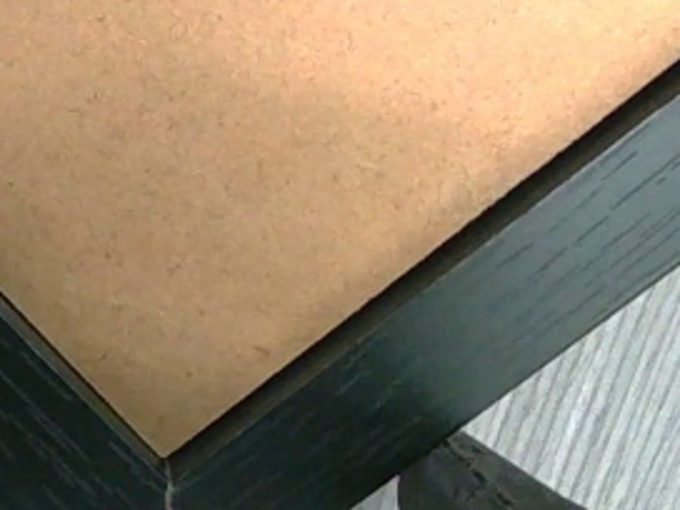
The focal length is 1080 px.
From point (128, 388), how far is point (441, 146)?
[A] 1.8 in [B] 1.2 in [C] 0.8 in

A

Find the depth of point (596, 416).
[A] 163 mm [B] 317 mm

A

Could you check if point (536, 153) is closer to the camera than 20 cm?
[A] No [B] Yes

B

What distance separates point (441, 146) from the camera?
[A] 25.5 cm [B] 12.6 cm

B

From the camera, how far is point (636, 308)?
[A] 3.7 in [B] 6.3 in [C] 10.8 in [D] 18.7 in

B

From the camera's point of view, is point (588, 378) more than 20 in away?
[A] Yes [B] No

B

